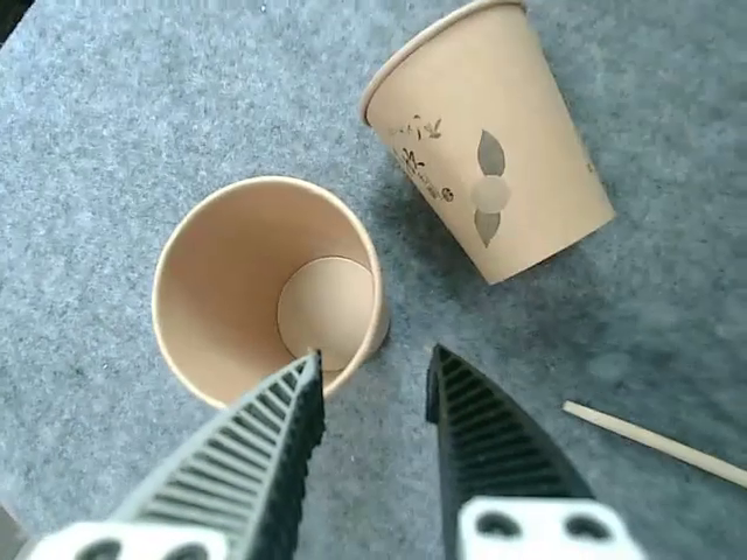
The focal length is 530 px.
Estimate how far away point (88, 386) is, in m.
0.255
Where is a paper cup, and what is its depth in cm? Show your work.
Position in the image: (465, 105)
Edges: (425, 30), (547, 257)
Apparent size = √((547 - 425)² + (257 - 30)²) = 258 px
True size ≈ 8.3 cm
Depth = focal length · true size / apparent size = 530 · 8.3 / 258 = 17.1 cm
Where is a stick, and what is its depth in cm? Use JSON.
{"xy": [623, 428], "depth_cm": 21.4}
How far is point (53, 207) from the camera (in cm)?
26.9
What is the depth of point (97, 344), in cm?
25.7
